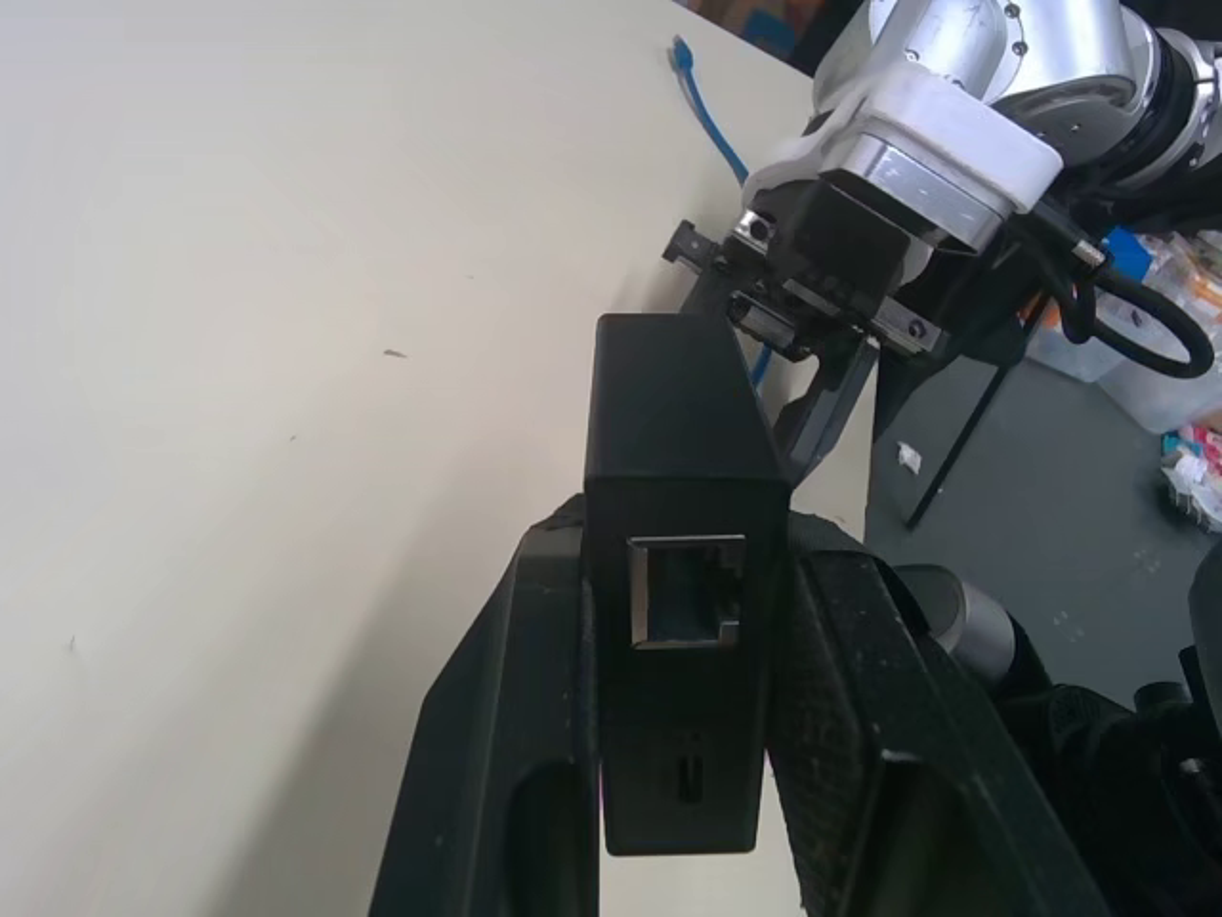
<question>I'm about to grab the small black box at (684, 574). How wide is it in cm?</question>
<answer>Approx. 1.8 cm.</answer>
